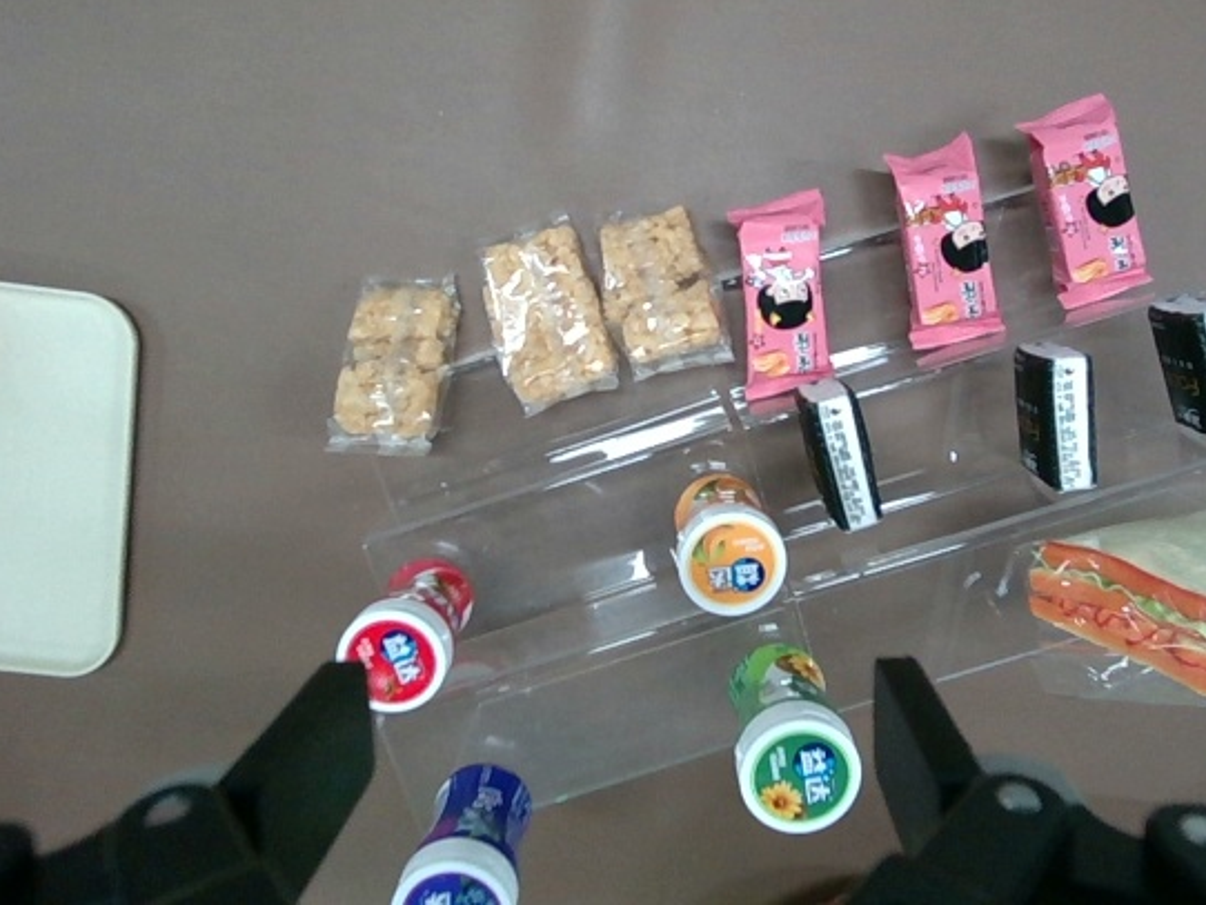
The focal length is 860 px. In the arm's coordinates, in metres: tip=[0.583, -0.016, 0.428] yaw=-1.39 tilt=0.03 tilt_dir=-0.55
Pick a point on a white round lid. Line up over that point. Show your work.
White round lid: at (399, 637)
Spot straight below the gripper: (660, 384)
Offset right in the image ≈ -0.131 m
Offset up in the image ≈ -0.102 m
Image right, in the arm's axes = (cos(yaw), sin(yaw)) = (cos(-1.39), sin(-1.39)) = (0.180, -0.984)
Image up, in the arm's axes = (-sin(yaw), cos(yaw)) = (0.984, 0.180)
Move = offset right × image right + offset up × image up = -0.131 × (0.180, -0.984) + (-0.102) × (0.984, 0.180) = (-0.124, 0.111) m
Target = tip + move = (0.583, -0.016) + (-0.124, 0.111) = (0.459, 0.095) m
Length of the move = √((-0.124)² + 0.111²) = 0.166 m
Already lined up (within 0.02 m)? 0.166 ≥ 0.02, so no
